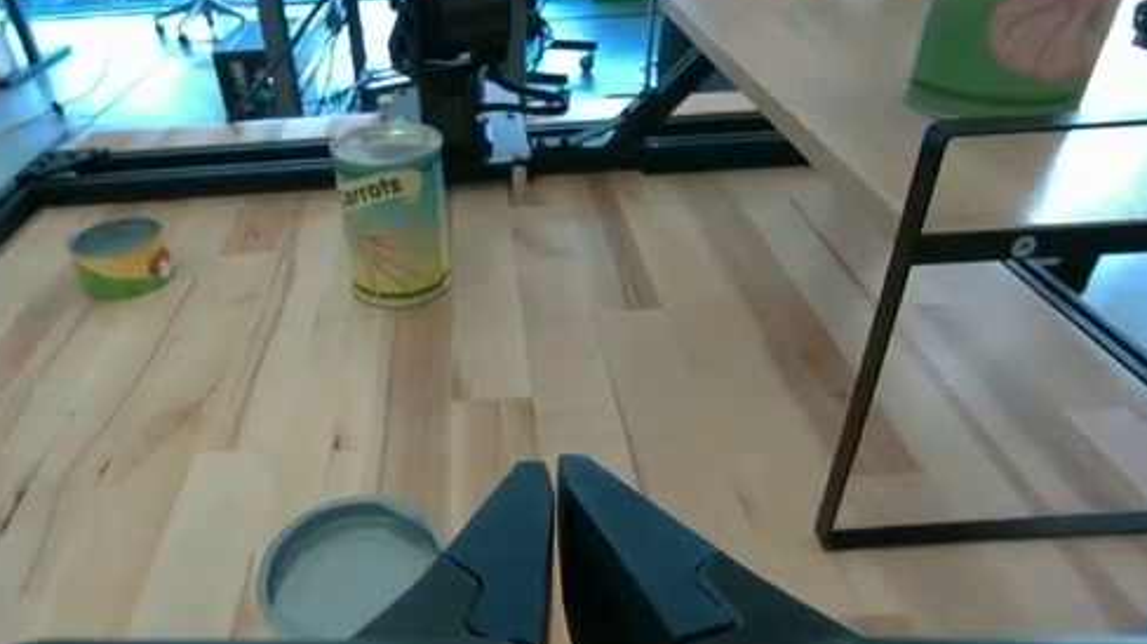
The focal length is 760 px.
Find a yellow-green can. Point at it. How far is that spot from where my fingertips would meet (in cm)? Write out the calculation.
Where the fingertips would meet: at (548, 491), depth ≈ 11.0 cm
Yellow-green can: at (388, 153), depth ≈ 44.4 cm
Ahead = object depth − fingertip depth = 44.4 − 11.0 = 33.4 cm
Right of the fingertips ≈ -6.2 cm
Down from the fingertips ≈ -13.8 cm
Total distance = √(ahead² + right² + down²) = √(33.4² + (-6.2)² + (-13.8)²) = 36.7 cm
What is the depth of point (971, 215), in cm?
23.7
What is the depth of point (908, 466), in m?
0.356
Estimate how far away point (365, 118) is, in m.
0.762
